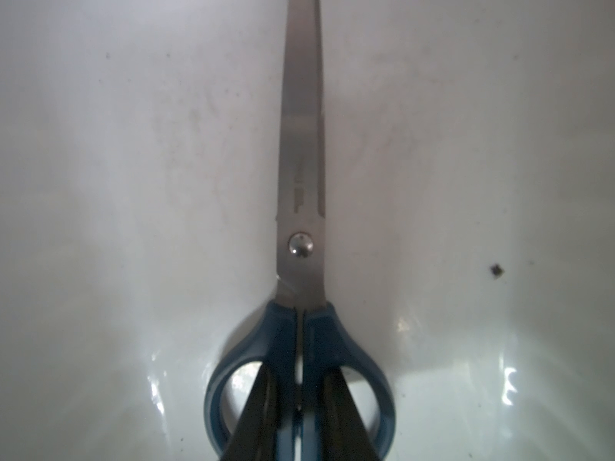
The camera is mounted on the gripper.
the blue scissors at (301, 179) depth from viewpoint: 78 mm.
the surface at (323, 364) depth estimate: 81 mm.
the surface at (378, 165) depth value: 77 mm.
the surface at (354, 272) distance from lens: 82 mm.
lens-to-surface at (159, 169) distance: 76 mm.
spatial distance the surface at (354, 272) to the blue scissors at (301, 179): 32 mm.
Distance (the surface at (479, 327), the surface at (323, 364)): 51 mm.
